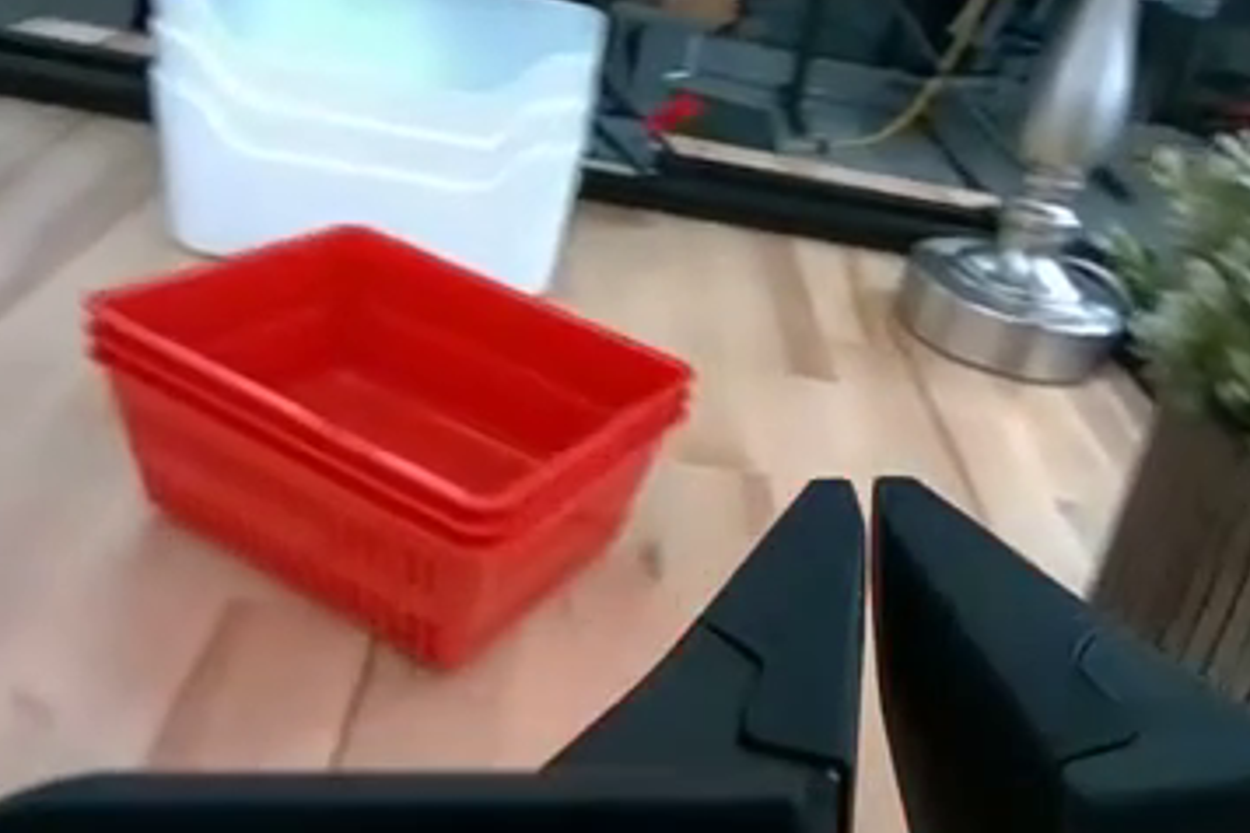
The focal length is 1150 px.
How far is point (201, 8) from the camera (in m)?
0.479
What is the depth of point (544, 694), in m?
0.325
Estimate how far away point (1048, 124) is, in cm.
59.1
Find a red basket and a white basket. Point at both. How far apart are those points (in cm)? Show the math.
Red basket: pixel (418, 491), depth ≈ 29.4 cm
White basket: pixel (278, 176), depth ≈ 50.1 cm
Offset in the image plane ≈ 17.0 cm
Depth offset = 50.1 − 29.4 = 20.7 cm
Straight-line distance = √(offset in the image plane² + depth offset²) = √(17.0² + 20.7²) = 26.8 cm
